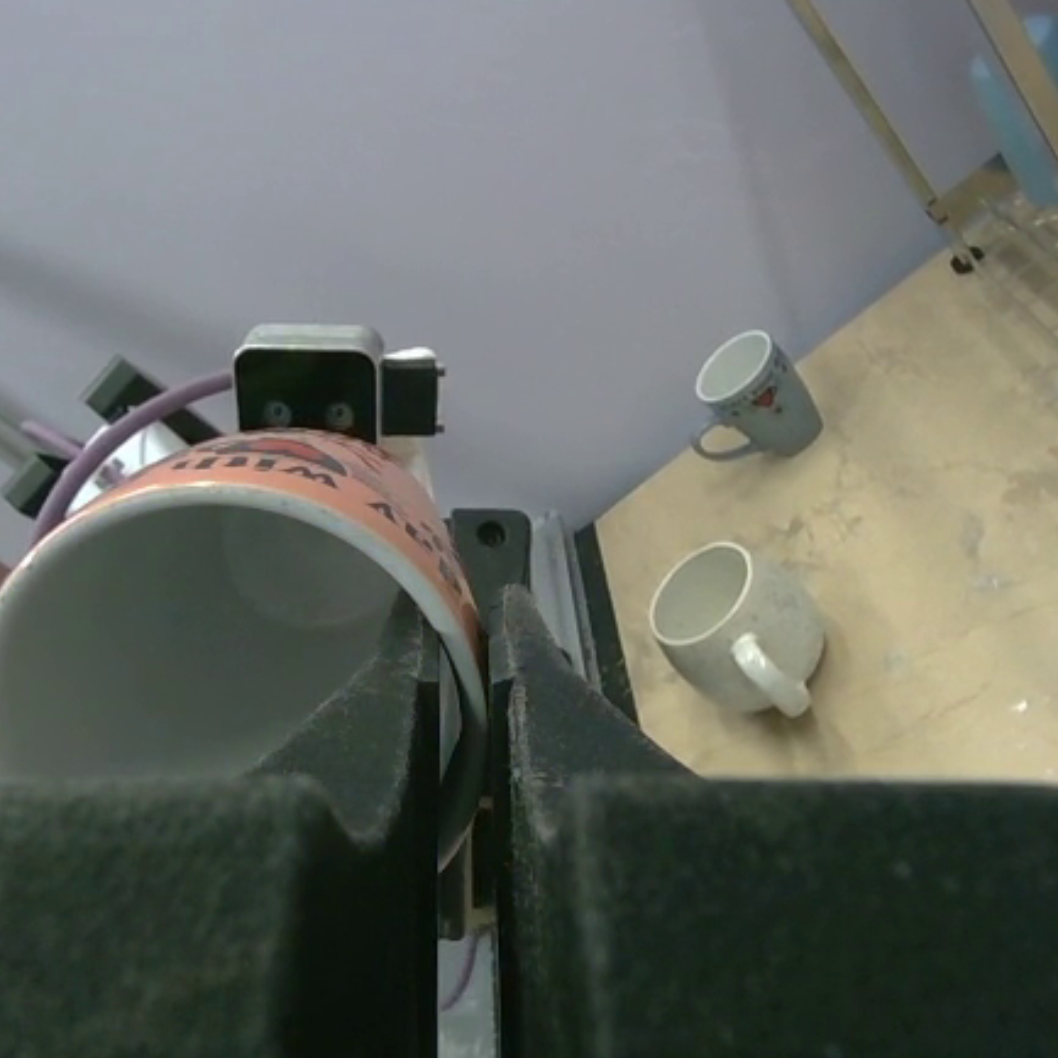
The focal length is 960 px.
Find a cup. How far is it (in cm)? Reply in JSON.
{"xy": [179, 624], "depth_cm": 16.6}
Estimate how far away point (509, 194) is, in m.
0.791
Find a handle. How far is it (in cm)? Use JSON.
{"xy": [788, 692], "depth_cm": 54.8}
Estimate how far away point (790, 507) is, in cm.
72.7
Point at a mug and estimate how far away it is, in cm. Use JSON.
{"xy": [739, 629], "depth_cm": 56.7}
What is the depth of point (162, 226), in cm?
80.2
